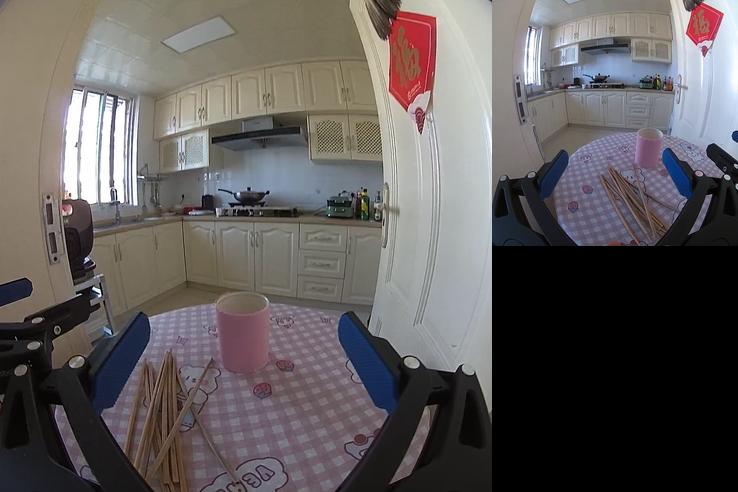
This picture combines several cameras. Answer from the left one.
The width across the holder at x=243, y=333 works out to 72 mm.
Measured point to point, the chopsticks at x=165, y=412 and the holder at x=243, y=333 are 151 mm apart.
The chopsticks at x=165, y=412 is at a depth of 224 mm.
